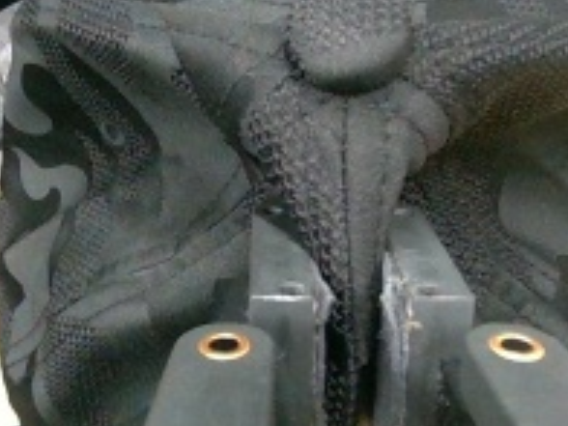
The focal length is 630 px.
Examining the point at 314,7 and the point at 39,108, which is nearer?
the point at 314,7

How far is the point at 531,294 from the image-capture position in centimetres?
12.2

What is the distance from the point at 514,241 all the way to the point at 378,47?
0.171 feet

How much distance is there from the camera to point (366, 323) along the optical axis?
0.302 ft

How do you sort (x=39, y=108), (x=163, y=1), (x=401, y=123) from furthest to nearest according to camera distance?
(x=39, y=108)
(x=163, y=1)
(x=401, y=123)

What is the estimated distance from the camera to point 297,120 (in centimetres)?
9.5

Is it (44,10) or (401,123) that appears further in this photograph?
(44,10)

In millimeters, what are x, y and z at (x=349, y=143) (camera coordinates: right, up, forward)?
(10, 10, 94)

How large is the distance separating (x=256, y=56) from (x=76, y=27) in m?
0.04

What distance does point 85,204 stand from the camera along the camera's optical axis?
14.6cm

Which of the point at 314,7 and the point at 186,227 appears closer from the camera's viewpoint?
the point at 314,7

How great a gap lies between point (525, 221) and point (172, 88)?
2.86 inches

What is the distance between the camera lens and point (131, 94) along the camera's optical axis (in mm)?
120

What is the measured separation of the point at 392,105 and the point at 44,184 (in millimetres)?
96

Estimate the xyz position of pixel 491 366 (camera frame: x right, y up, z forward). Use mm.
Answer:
(24, -18, 72)

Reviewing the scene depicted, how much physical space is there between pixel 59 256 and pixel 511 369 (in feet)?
0.35

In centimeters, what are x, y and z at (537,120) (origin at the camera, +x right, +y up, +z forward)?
(4.5, 1.6, 11.2)

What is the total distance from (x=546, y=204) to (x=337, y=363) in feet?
0.20

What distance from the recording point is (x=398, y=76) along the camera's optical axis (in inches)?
3.77

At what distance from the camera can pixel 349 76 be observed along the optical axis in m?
0.09

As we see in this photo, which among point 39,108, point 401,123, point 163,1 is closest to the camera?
point 401,123

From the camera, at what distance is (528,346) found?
7.7 cm

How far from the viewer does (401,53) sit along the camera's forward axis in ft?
0.31
